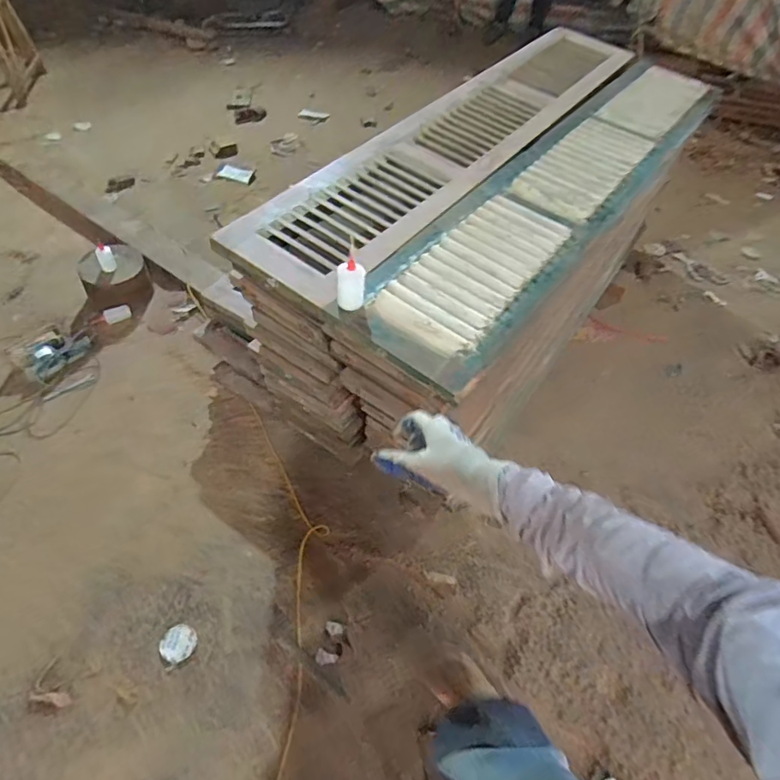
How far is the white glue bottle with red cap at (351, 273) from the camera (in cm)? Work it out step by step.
Opposite edges: (351, 235), (351, 311)
True size ≈ 15.1 cm
Size in the image = 311 − 235 = 76 px
Focal length ≈ 510 px
Depth = focal length × true size / size in the image = 510 × 15.1 / 76 = 101.3 cm
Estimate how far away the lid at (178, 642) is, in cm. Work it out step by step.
Opposite edges: (178, 624), (178, 664)
True size ≈ 10.4 cm
Size in the image = 664 − 624 = 40 px
Depth = focal length × true size / size in the image = 510 × 10.4 / 40 = 132.6 cm
